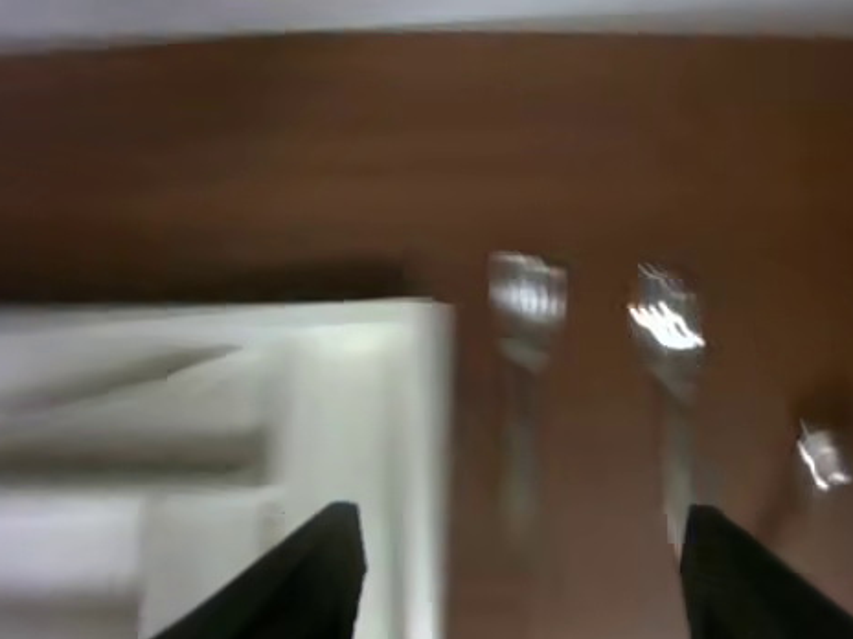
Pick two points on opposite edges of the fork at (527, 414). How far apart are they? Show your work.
Actual size ≈ 18.2 cm
Edge pixels: (527, 256), (527, 529)
Apparent size = 529 - 256 = 273 px
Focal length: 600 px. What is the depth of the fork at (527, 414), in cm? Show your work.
Distance from the camera = focal length · actual size / apparent size = 600 · 18.2 / 273 = 40.0 cm
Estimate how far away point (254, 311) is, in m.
0.368
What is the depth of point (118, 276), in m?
0.432
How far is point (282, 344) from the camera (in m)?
0.380
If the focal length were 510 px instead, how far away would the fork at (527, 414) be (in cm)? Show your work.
Distance from the camera = focal length · actual size / apparent size = 510 · 18.2 / 273 = 34.0 cm
